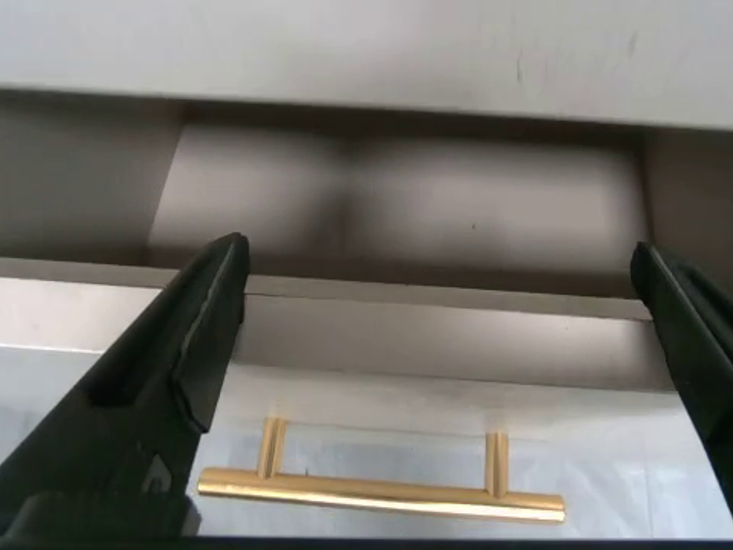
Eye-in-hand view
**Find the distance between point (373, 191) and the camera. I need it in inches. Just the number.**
12.9

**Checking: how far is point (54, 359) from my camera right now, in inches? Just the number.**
5.2

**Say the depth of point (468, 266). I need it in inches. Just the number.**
12.0

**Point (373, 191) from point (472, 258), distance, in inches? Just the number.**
3.1

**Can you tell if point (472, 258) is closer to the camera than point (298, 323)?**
no

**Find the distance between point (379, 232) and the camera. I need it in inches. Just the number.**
12.5

